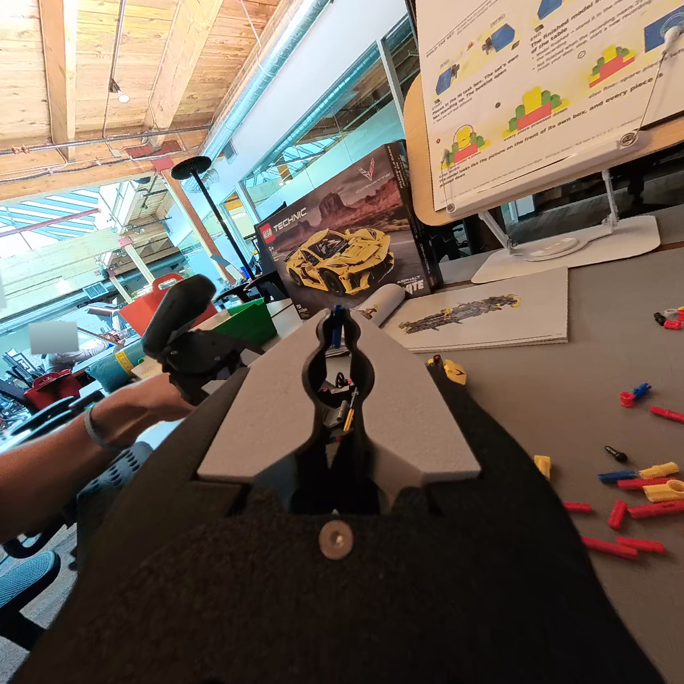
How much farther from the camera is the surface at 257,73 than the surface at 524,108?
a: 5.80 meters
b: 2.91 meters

b: 2.91 meters

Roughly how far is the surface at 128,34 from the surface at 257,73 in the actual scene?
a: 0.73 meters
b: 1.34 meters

b: 1.34 meters

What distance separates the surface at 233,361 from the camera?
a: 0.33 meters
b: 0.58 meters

a: 0.33 meters

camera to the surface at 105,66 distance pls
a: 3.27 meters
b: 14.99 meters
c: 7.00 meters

a: 3.27 meters

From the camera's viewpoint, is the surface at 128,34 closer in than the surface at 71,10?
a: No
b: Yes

a: No

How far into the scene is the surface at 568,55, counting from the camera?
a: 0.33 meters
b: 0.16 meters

a: 0.33 meters

